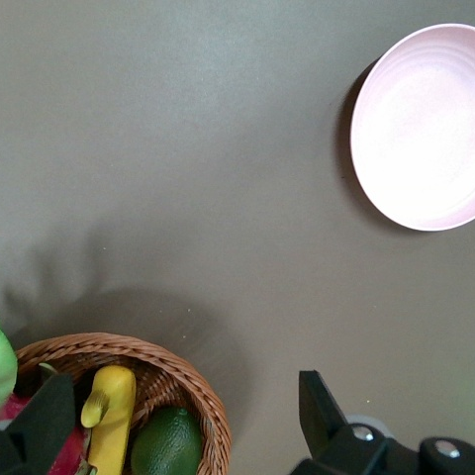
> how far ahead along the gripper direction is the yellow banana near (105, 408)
11.2 cm
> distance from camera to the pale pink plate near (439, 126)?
39.5 cm
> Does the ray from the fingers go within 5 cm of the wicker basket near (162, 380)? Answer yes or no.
no
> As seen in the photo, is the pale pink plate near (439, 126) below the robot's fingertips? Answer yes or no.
no
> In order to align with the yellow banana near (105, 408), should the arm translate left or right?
left
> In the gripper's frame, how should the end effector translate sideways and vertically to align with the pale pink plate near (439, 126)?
25.0 cm to the right; 15.0 cm up
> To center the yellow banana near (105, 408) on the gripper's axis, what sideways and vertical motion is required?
6.8 cm to the left; 8.0 cm down
